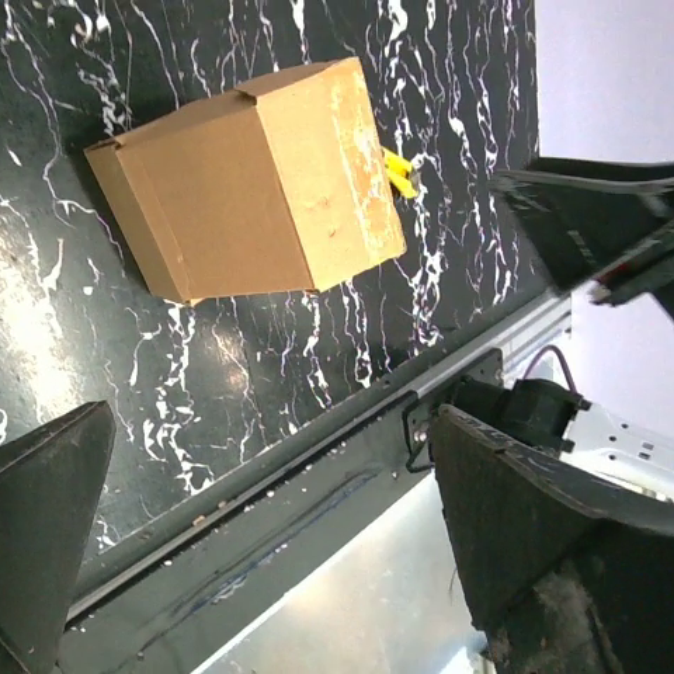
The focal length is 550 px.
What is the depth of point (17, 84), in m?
0.33
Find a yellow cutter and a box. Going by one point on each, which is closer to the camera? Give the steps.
Yellow cutter: at (402, 172), depth ≈ 55.2 cm
Box: at (252, 190), depth ≈ 29.0 cm
Depths: 29.0 < 55.2
Closer to the camera: box
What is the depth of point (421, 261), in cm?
60.6
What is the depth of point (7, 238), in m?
0.34
